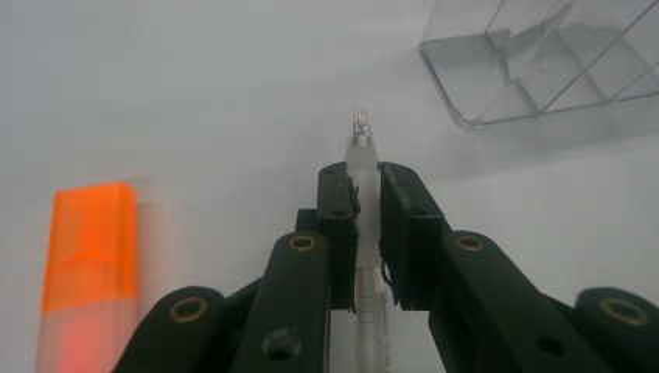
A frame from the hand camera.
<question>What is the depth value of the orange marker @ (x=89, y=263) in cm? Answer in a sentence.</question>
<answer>The depth is 10.4 centimeters.</answer>
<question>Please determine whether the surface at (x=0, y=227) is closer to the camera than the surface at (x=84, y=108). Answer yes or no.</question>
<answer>yes</answer>
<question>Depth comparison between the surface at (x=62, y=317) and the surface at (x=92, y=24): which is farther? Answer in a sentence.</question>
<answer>The surface at (x=92, y=24) is farther.</answer>
